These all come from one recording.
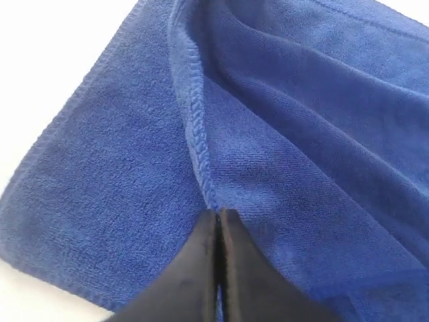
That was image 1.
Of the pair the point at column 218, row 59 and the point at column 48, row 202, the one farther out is the point at column 218, row 59.
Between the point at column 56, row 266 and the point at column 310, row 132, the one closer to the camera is the point at column 56, row 266.
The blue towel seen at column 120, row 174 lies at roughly 0.198 m from the camera.
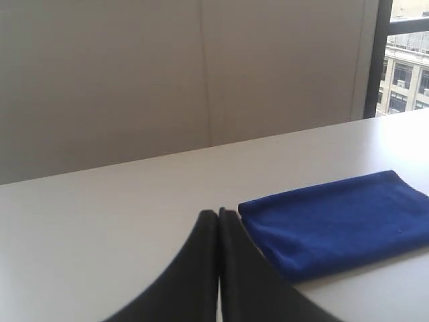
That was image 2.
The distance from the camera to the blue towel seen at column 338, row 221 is 0.501 m.
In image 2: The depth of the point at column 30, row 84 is 0.821 m.
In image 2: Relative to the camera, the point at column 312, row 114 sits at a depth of 1.117 m.
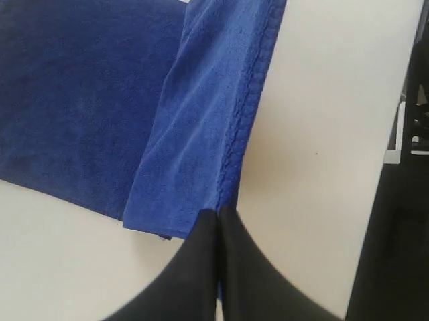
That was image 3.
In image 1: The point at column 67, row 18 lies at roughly 0.240 m from the camera.
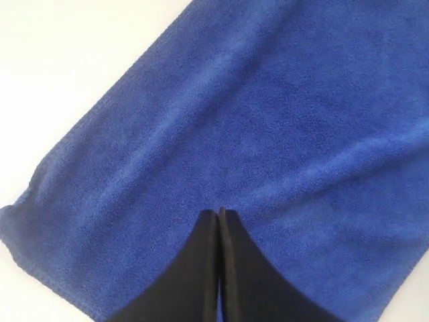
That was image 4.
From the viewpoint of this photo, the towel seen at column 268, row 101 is 0.263 m away.
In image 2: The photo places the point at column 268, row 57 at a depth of 0.989 m.
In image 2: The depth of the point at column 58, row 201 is 0.639 m.
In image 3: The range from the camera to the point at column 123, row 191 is 0.376 m.
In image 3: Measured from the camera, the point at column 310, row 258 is 0.380 m away.
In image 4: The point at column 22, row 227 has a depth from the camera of 0.240 m.
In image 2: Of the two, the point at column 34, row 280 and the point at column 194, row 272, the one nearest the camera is the point at column 194, row 272.
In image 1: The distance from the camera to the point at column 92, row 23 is 0.241 m.
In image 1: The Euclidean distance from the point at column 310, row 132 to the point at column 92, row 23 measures 0.172 m.
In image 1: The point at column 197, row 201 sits 0.197 m from the camera.
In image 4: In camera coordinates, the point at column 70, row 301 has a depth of 0.240 m.
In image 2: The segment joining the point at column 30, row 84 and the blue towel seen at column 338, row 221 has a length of 0.762 m.
